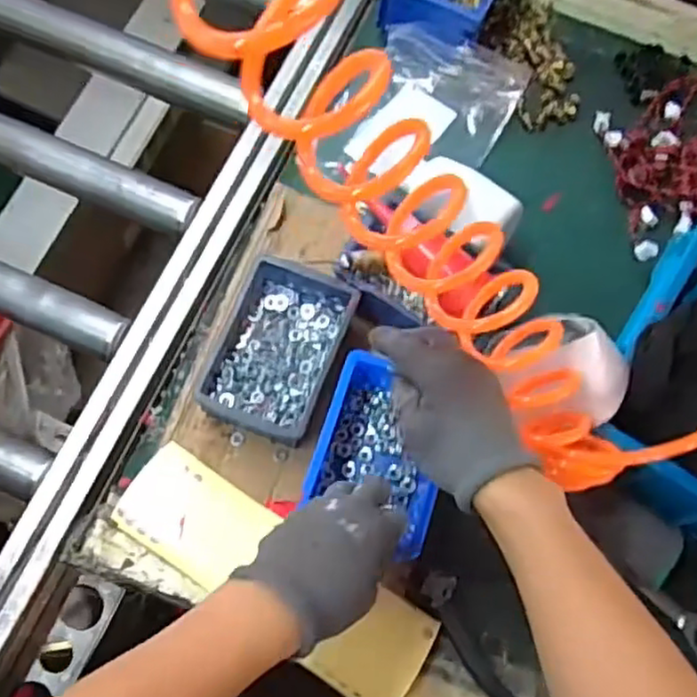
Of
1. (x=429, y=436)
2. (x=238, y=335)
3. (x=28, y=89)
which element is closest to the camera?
(x=429, y=436)

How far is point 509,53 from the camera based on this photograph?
0.769m

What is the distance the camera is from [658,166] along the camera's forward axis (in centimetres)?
71.6

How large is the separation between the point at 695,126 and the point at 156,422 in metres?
0.604

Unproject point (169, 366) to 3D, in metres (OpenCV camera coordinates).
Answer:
(-0.158, 0.018, 0.588)

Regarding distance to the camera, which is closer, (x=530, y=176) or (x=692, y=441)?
(x=692, y=441)

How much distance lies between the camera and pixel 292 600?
0.351 m

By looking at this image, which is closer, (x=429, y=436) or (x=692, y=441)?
(x=429, y=436)

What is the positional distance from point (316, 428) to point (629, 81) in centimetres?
51.4

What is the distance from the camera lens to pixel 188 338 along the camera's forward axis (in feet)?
1.969

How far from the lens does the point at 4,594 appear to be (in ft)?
1.673

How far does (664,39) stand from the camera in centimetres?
81.8

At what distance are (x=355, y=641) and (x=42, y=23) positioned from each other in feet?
2.369

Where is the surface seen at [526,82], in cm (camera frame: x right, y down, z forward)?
(17.5, -26.2, 75.6)

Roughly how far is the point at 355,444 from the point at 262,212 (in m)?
0.240

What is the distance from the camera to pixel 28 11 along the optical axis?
76.7 cm

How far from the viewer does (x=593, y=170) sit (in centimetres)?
71.5

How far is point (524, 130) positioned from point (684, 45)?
22.3 cm

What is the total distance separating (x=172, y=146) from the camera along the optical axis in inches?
41.06

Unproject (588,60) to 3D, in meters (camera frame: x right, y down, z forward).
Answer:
(0.241, -0.288, 0.779)

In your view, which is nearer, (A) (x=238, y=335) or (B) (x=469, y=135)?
(A) (x=238, y=335)

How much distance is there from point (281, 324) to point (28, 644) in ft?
1.168

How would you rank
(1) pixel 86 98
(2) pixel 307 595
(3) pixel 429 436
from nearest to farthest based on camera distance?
(2) pixel 307 595, (3) pixel 429 436, (1) pixel 86 98
